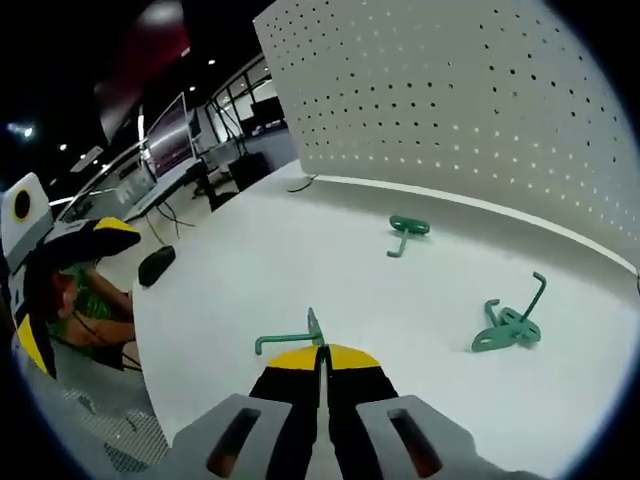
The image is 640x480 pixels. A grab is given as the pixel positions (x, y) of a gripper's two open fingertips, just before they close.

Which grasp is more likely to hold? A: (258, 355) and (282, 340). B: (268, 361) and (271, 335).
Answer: B

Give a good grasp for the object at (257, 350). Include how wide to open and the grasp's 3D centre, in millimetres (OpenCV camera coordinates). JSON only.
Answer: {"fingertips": [[279, 363], [281, 328]], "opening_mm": 31, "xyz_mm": [-34, 77, 150]}

